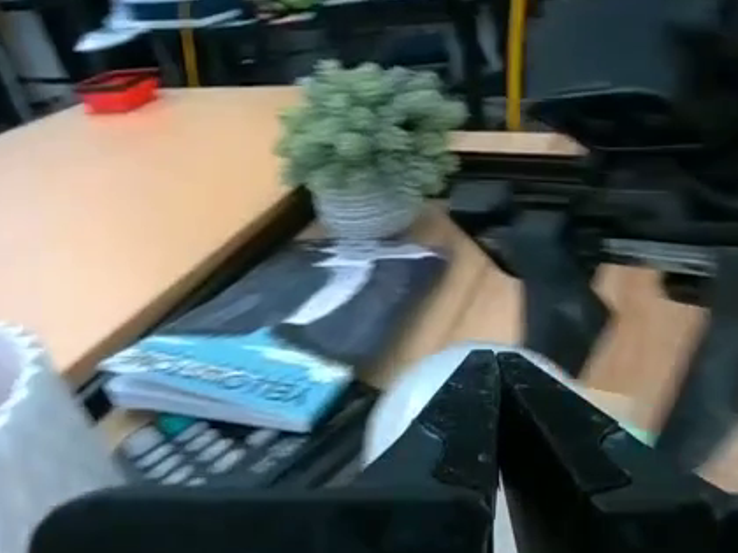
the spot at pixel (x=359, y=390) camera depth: 0.31 meters
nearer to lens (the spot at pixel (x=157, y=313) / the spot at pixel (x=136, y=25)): the spot at pixel (x=157, y=313)
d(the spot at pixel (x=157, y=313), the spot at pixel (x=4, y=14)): 4.32 meters
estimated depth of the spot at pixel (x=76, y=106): 1.19 meters
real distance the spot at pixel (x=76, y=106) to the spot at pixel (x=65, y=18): 3.20 meters
